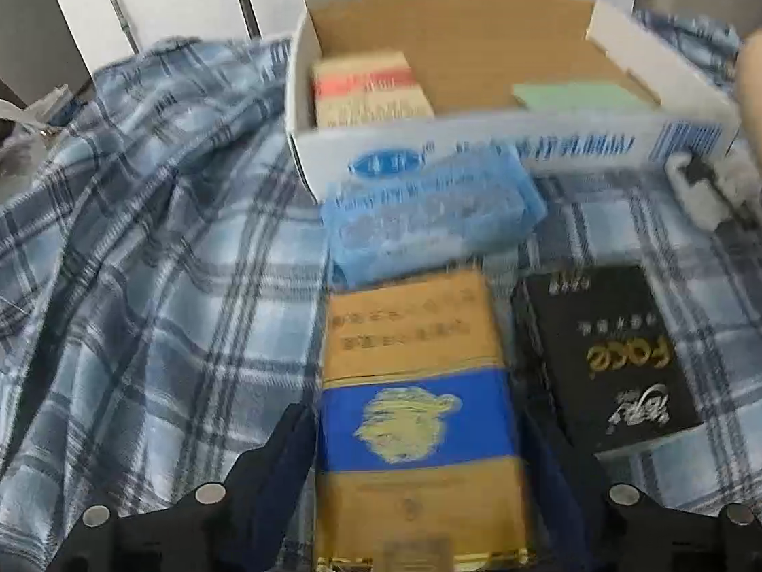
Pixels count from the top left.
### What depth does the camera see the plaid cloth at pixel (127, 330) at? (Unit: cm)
I'd estimate 15.1 centimetres.

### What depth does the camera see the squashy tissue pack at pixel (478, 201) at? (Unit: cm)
I'd estimate 14.4 centimetres.

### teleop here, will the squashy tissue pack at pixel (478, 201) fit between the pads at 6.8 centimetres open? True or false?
True

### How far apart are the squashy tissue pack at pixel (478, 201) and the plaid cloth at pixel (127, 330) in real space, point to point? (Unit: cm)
Just about 15.5 centimetres.

